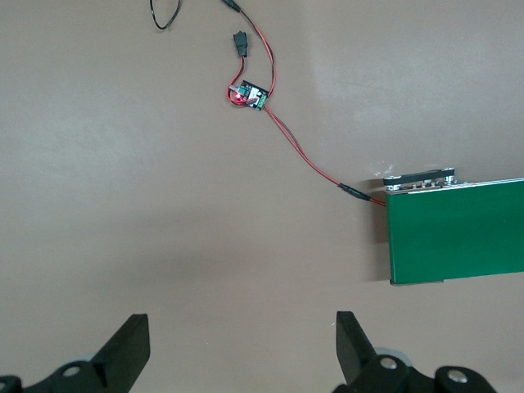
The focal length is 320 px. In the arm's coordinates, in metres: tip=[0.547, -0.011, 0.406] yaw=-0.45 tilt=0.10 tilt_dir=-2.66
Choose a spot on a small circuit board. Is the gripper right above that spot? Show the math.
Small circuit board: pixel (254, 94)
Going straight down, the gripper lands at: (273, 195)
Error right in the image: about -0.028 m
Error up in the image: about 0.174 m
Image right, in the arm's axes = (cos(yaw), sin(yaw)) = (cos(-0.45), sin(-0.45)) = (0.900, -0.435)
Image up, in the arm's axes = (-sin(yaw), cos(yaw)) = (0.435, 0.900)
Move = error right * image right + error up * image up = -0.028 * (0.900, -0.435) + 0.174 * (0.435, 0.900) = (0.050, 0.169) m
New position = tip + move = (0.547, -0.011) + (0.050, 0.169) = (0.597, 0.158) m
Length of the move = sqrt(0.050^2 + 0.169^2) = 0.176 m
Lined up (within 0.02 m)? 0.176 >= 0.02, so no
